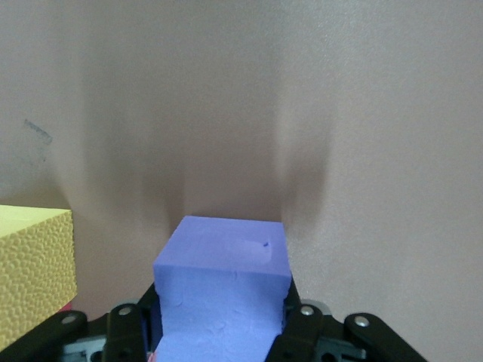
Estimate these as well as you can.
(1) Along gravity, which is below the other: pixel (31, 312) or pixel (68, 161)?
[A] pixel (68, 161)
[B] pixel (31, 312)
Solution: A
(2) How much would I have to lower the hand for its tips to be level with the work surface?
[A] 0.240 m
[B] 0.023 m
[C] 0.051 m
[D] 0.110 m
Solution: B
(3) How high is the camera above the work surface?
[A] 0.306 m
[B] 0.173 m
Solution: B
